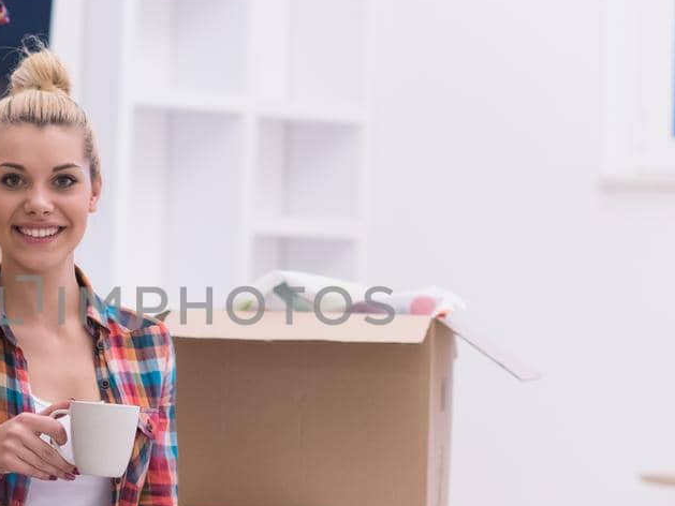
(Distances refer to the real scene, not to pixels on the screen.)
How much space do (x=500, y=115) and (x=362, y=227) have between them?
401 mm

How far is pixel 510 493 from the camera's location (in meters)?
4.57

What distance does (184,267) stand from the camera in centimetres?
446

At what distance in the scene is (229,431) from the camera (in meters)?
2.81

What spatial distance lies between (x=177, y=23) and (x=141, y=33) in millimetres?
99

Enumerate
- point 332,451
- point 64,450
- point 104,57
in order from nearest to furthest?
1. point 64,450
2. point 332,451
3. point 104,57

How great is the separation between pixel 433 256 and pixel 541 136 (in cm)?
38

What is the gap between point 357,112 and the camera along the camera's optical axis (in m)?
4.59

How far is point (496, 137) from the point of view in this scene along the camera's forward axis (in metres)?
4.62

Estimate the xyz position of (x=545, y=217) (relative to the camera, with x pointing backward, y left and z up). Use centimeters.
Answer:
(-456, -46, 8)

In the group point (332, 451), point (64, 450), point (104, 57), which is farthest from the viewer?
point (104, 57)

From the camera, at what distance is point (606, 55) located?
14.7 feet

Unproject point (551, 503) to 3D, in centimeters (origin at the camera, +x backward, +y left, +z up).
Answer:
(-451, -47, -55)

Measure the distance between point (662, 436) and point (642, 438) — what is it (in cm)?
5

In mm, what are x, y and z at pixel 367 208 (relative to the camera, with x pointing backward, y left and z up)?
(-4735, -69, 103)

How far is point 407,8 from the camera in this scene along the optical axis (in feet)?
15.6

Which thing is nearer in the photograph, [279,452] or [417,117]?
[279,452]

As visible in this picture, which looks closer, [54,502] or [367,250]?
[54,502]

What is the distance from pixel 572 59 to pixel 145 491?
246cm

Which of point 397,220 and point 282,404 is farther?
point 397,220

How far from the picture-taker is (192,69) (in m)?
4.48

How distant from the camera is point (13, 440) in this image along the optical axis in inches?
79.6

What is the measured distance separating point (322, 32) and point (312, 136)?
24 centimetres
